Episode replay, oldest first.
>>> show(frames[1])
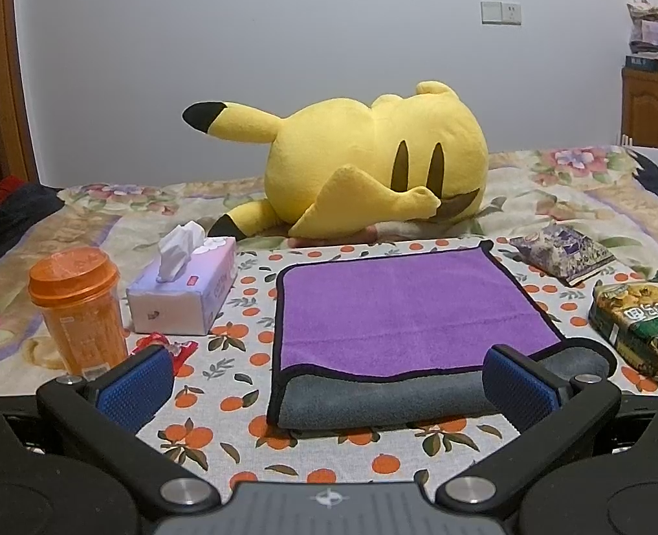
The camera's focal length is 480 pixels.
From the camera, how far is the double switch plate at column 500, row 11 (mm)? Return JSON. {"estimate_mm": 1628}
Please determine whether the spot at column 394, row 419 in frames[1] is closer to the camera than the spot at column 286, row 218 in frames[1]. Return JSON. {"estimate": true}
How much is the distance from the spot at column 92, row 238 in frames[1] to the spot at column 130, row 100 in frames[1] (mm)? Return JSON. {"estimate_mm": 1165}
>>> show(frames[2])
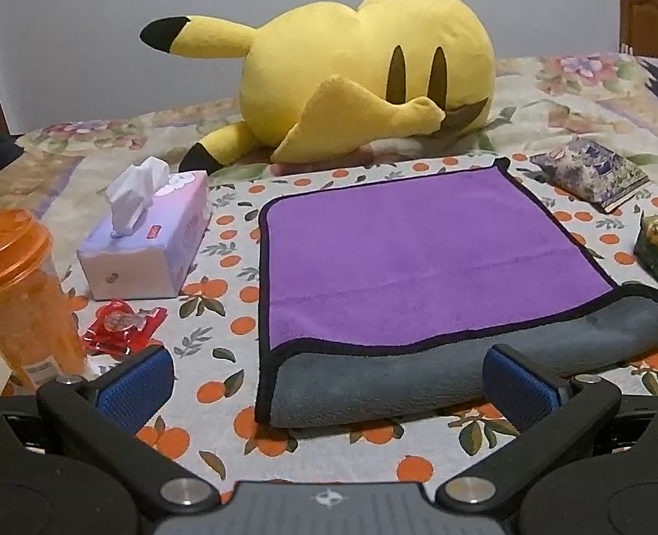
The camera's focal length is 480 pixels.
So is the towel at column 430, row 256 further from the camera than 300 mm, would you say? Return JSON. {"estimate": true}
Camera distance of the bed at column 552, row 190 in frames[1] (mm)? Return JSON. {"estimate_mm": 952}
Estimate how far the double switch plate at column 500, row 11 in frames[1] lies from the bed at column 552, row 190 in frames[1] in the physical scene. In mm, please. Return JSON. {"estimate_mm": 1097}
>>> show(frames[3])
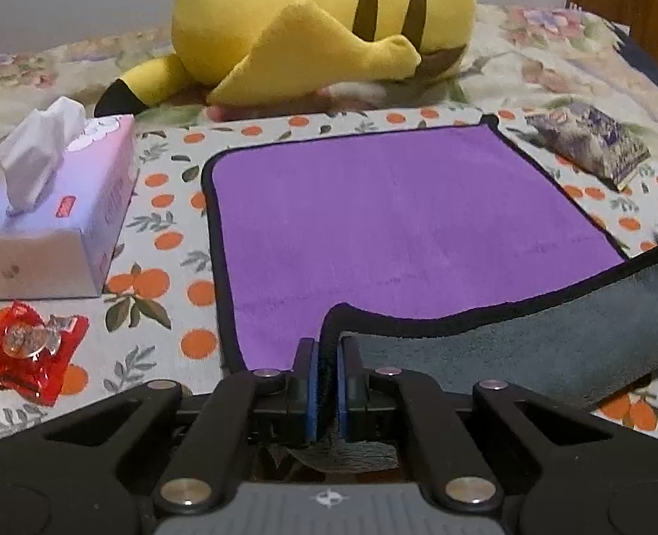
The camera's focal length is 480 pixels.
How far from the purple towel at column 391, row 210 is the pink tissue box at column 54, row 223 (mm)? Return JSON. {"estimate_mm": 234}
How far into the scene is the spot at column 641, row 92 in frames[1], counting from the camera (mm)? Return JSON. {"estimate_mm": 1613}
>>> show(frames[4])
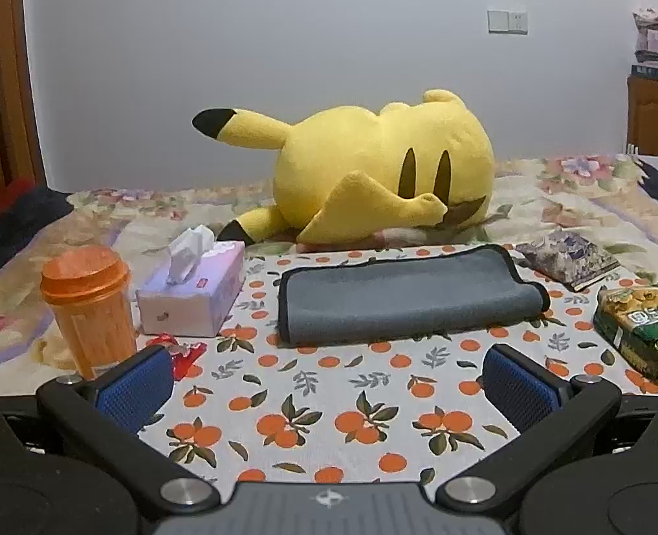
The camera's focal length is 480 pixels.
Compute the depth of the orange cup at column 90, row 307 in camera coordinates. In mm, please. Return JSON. {"estimate_mm": 359}
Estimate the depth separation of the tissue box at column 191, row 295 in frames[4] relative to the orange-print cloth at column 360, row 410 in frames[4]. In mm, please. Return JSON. {"estimate_mm": 104}
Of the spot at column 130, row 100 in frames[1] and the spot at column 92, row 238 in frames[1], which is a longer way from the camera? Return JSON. {"estimate": "spot at column 130, row 100 in frames[1]"}
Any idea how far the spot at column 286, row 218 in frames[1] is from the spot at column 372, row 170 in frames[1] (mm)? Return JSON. {"estimate_mm": 172}
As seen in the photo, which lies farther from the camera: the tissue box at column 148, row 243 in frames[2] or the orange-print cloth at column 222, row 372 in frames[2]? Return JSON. {"estimate": "tissue box"}
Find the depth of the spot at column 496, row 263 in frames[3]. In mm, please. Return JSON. {"estimate_mm": 314}
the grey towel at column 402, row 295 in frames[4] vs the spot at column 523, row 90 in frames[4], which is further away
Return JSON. {"estimate": "spot at column 523, row 90 in frames[4]"}
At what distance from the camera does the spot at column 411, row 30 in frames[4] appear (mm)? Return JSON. {"estimate_mm": 1667}
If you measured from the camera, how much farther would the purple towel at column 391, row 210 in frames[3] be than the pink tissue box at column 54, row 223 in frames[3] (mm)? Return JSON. {"estimate_mm": 107}
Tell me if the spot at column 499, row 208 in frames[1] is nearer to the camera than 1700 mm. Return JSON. {"estimate": true}
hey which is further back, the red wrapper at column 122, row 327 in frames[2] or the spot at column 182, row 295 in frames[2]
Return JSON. {"estimate": "spot at column 182, row 295 in frames[2]"}
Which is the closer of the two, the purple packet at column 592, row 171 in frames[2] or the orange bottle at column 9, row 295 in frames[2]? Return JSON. {"estimate": "orange bottle"}
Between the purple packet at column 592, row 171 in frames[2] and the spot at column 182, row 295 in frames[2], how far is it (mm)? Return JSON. {"estimate_mm": 454}
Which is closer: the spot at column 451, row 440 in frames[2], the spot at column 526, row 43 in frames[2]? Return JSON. {"estimate": "spot at column 451, row 440 in frames[2]"}
